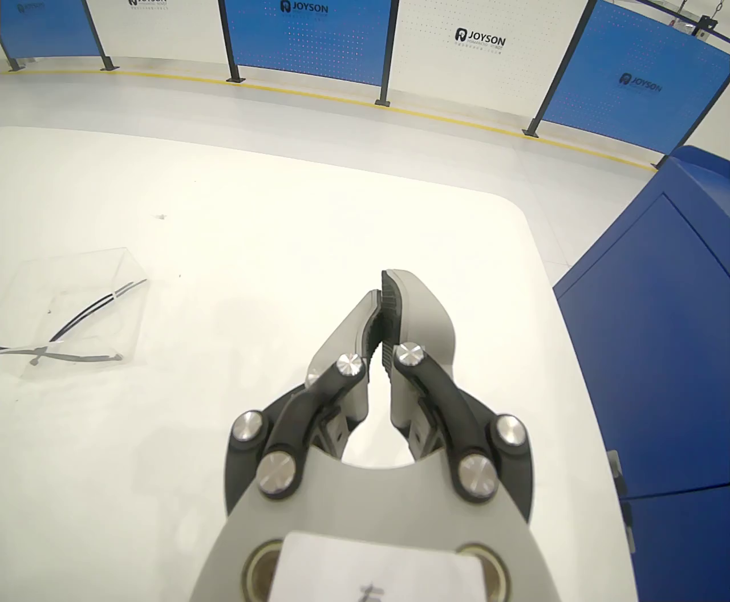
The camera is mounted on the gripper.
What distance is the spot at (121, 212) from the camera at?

Estimated at 30.5 cm.

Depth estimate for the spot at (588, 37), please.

I'd estimate 192.5 cm.

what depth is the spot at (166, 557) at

It's roughly 13.8 cm from the lens.

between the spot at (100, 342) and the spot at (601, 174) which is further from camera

The spot at (601, 174) is further away.

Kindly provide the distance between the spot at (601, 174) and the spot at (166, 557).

That's roughly 320.0 cm.

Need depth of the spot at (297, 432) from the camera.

Close to 6.7 cm.

